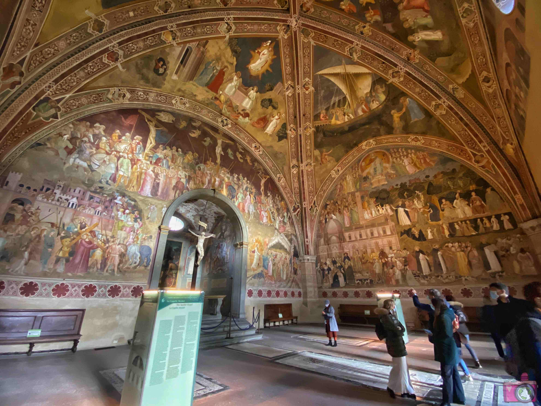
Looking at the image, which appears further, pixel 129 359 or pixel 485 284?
pixel 485 284

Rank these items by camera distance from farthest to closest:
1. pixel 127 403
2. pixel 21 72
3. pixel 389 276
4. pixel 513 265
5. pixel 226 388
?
pixel 389 276 → pixel 513 265 → pixel 21 72 → pixel 226 388 → pixel 127 403

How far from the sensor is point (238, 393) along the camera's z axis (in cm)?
339

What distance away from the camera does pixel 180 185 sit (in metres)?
9.17

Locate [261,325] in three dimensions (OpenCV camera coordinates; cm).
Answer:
(-38, 546, 1035)

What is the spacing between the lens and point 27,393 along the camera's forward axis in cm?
327

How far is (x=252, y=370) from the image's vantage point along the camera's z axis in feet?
14.4

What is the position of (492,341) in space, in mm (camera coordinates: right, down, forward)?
(6764, 4210, 7070)

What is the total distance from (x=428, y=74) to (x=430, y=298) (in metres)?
8.86

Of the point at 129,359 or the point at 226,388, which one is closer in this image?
the point at 129,359

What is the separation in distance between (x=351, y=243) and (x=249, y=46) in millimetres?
9967

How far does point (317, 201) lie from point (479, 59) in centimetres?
853

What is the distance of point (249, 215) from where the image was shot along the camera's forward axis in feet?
37.1

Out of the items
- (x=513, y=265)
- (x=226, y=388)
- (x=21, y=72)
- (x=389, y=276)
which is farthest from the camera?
(x=389, y=276)

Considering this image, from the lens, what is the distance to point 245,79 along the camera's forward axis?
9.57 metres

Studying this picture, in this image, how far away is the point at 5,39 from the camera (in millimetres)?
5047

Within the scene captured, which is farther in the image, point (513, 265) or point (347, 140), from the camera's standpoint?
point (347, 140)

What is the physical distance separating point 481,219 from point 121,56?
13980mm

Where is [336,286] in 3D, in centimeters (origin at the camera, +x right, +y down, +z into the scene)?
(345, 434, 1205)

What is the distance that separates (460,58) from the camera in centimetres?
746

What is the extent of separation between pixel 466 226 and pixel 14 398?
509 inches

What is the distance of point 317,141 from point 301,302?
857 centimetres

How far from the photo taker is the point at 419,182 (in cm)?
1062
